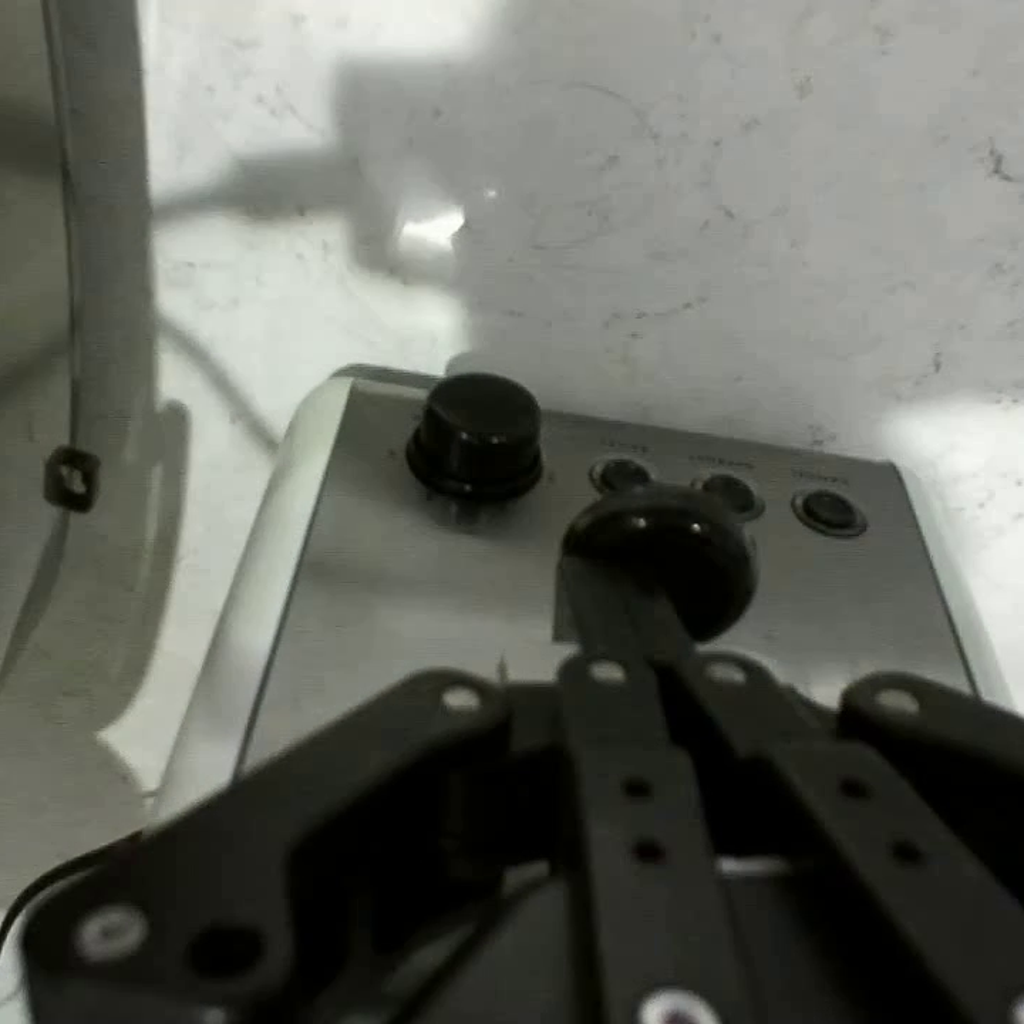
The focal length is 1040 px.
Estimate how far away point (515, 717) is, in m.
0.126
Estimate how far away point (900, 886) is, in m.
0.084
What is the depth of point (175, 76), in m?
0.233
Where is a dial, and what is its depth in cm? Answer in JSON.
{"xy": [478, 431], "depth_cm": 21.3}
